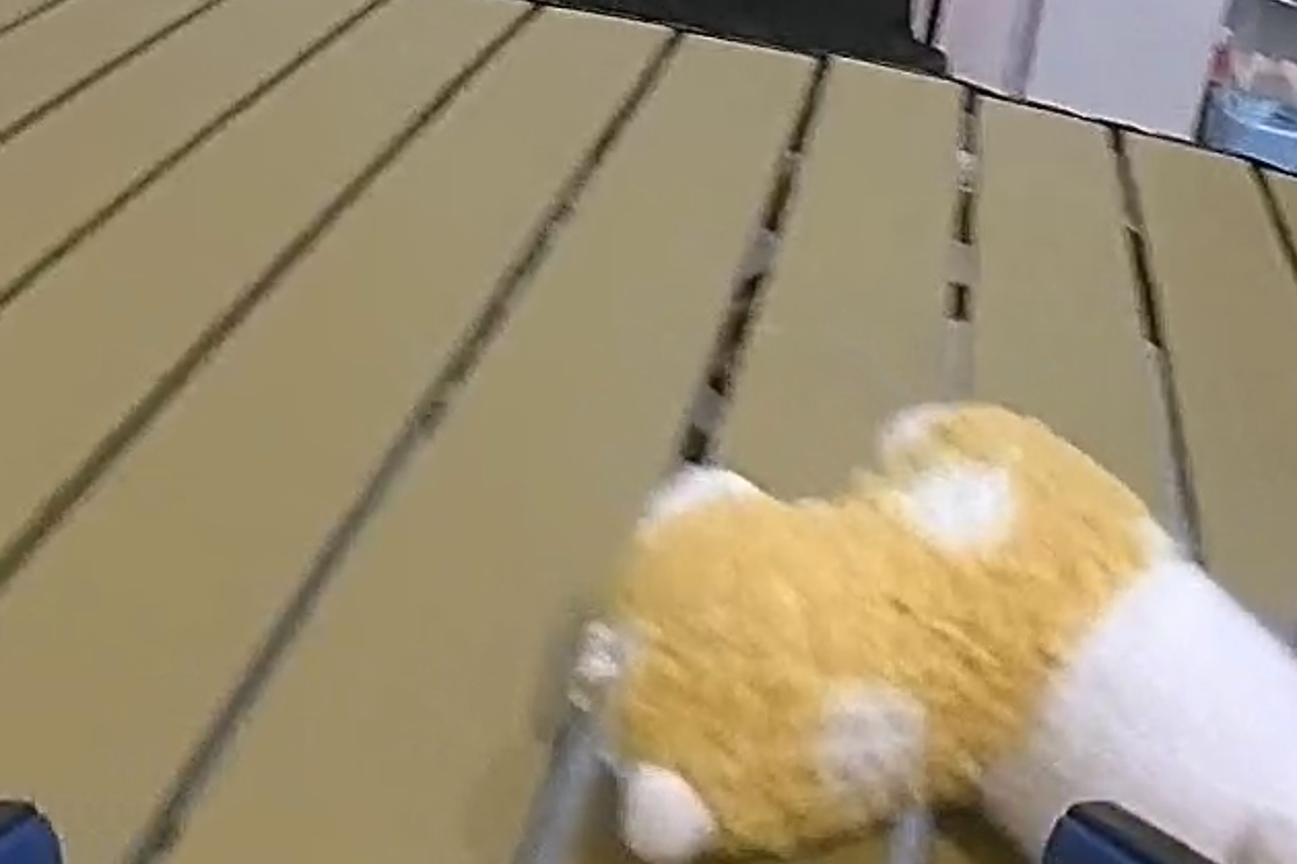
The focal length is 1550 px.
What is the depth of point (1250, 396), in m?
0.411
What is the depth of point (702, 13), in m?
1.311
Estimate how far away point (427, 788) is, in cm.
26.0
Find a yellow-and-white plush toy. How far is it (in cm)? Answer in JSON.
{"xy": [992, 629], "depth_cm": 23.8}
